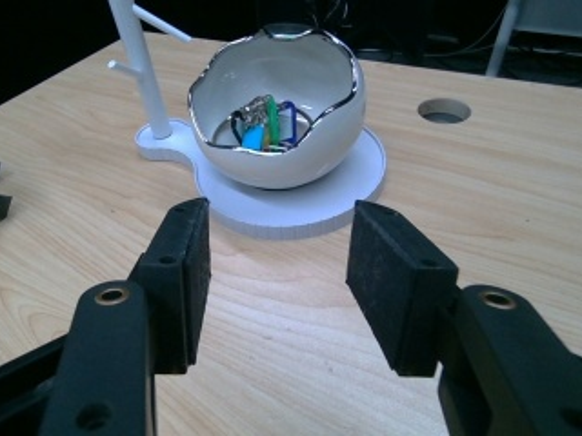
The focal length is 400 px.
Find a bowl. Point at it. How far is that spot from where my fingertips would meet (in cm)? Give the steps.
Where the fingertips would meet: at (279, 240), depth: about 11.2 cm
Bowl: at (288, 66), depth: about 33.9 cm
Forward = object depth - fingertip depth = 33.9 - 11.2 = 22.7 cm
Right of the fingertips: about 2.5 cm
Down from the fingertips: about -13.7 cm
Distance = sqrt(forward^2 + right^2 + down^2) = sqrt(22.7^2 + 2.5^2 + (-13.7)^2) = 26.6 cm
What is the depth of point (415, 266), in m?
0.074
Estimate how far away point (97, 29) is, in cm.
113.9
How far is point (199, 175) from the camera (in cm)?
35.6
